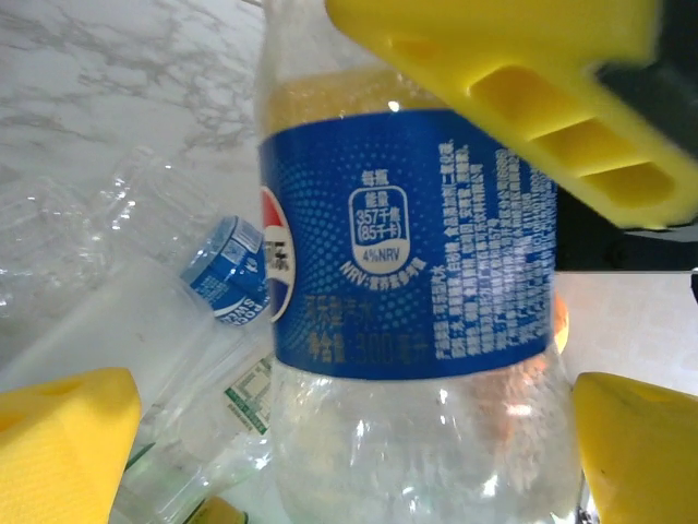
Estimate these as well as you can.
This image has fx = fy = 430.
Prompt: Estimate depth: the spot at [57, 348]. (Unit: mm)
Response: 180

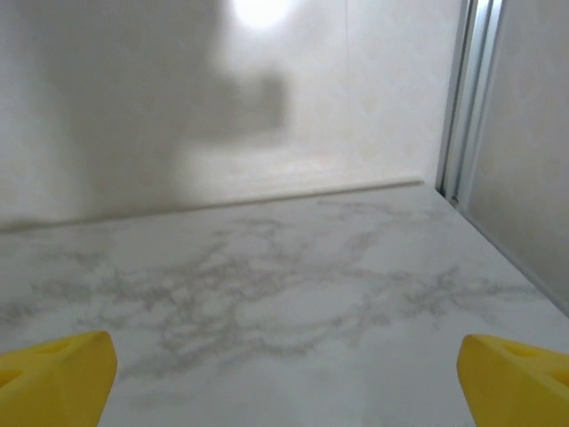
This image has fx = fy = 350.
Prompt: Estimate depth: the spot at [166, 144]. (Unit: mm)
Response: 465

